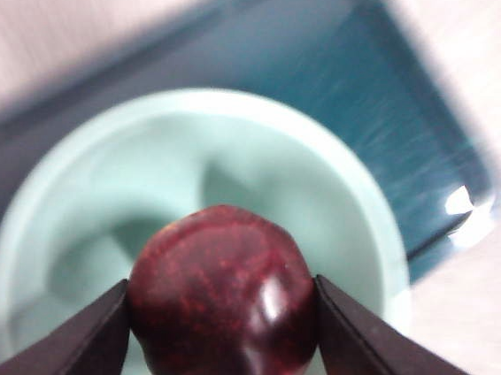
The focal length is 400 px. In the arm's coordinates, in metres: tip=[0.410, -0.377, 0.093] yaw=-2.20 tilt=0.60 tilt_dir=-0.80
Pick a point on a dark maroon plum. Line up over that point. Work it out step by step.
Dark maroon plum: pixel (224, 304)
Spot straight below the gripper: (227, 288)
Error right in the image: about -0.003 m
Error up in the image: about -0.004 m
Image right, in the arm's axes = (cos(yaw), sin(yaw)) = (cos(-2.20), sin(-2.20)) = (-0.589, -0.808)
Image up, in the arm's axes = (-sin(yaw), cos(yaw)) = (0.808, -0.589)
Move = error right * image right + error up * image up = -0.003 * (-0.589, -0.808) + (-0.004) * (0.808, -0.589) = (-0.001, 0.005) m
Goal = tip + move = (0.410, -0.377) + (-0.001, 0.005) = (0.409, -0.372) m
Length of the move = sqrt((-0.001)^2 + 0.005^2) = 0.005 m
Lined up before the move (within 0.02 m)? 0.005 < 0.02, so yes
